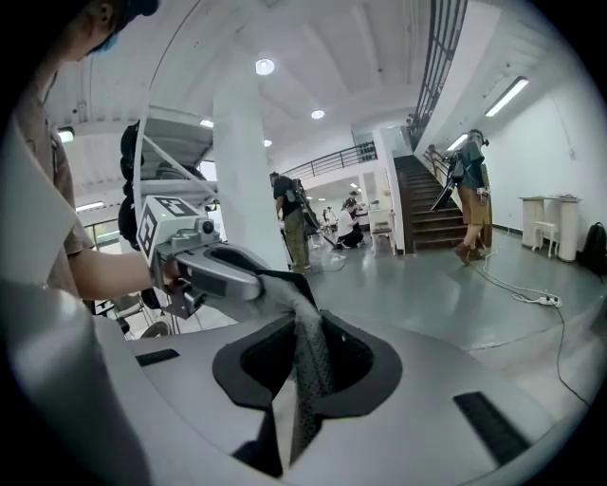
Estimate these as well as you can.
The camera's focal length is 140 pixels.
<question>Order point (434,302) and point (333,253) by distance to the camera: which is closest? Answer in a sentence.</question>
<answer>Point (434,302) is nearer.</answer>
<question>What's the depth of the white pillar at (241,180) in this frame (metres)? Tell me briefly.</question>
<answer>0.65 meters.</answer>
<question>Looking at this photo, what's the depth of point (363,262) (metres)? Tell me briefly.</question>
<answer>Looks like 2.10 meters.</answer>
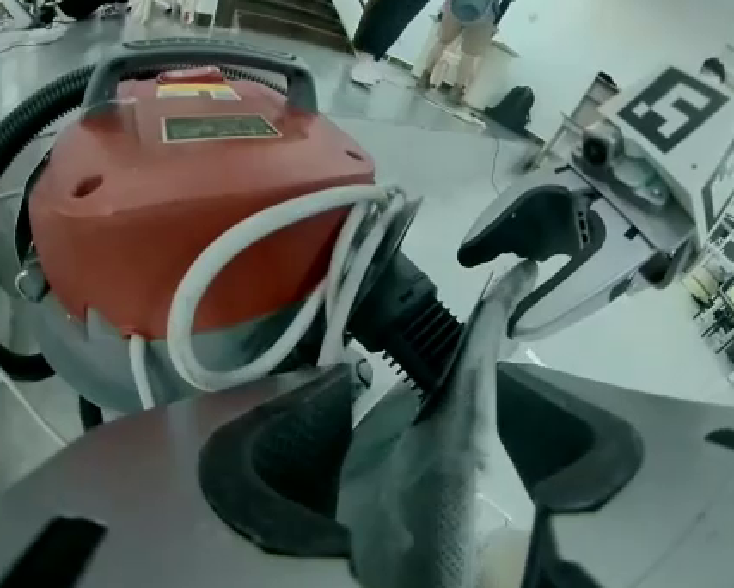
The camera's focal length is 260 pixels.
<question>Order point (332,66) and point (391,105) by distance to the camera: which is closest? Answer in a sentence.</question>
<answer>Point (391,105) is nearer.</answer>
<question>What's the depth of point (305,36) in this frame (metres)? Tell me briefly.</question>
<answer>1.60 meters.</answer>
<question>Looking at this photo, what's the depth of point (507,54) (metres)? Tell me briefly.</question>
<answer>Looks like 1.62 meters.</answer>
